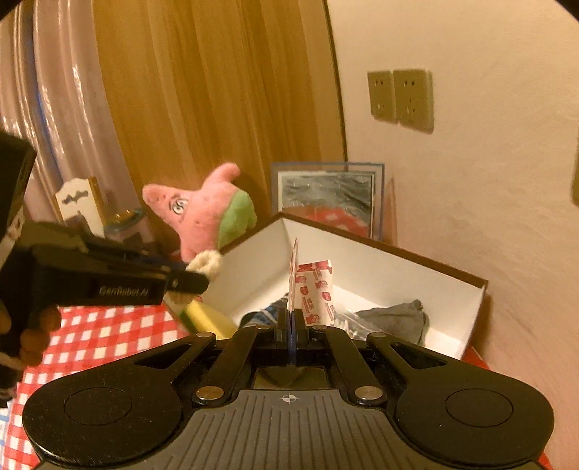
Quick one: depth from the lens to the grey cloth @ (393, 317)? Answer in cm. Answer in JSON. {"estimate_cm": 34.3}
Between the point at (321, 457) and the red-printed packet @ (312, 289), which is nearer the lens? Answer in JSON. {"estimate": "point at (321, 457)"}
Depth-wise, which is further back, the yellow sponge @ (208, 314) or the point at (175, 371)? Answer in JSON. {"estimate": "yellow sponge @ (208, 314)"}
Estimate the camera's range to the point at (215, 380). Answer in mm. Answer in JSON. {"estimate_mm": 61}
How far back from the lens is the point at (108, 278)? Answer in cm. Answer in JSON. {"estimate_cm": 11.4}
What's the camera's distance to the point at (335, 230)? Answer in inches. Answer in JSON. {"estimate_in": 15.2}
